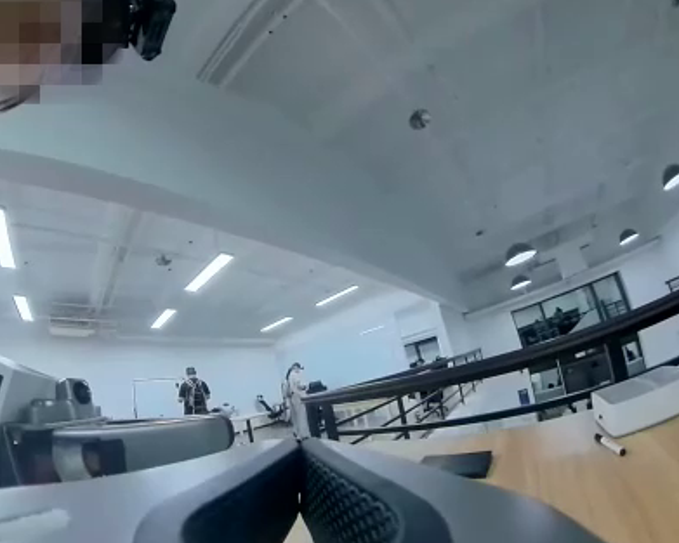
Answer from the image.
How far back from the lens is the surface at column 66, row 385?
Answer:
0.1 metres
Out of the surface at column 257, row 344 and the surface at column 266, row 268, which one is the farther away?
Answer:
the surface at column 257, row 344
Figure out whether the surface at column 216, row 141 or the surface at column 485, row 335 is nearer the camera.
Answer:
the surface at column 216, row 141
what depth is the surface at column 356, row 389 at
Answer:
1.3 metres
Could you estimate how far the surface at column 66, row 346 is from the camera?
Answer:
3.6 metres
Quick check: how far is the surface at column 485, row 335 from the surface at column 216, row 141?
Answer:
7.8 metres
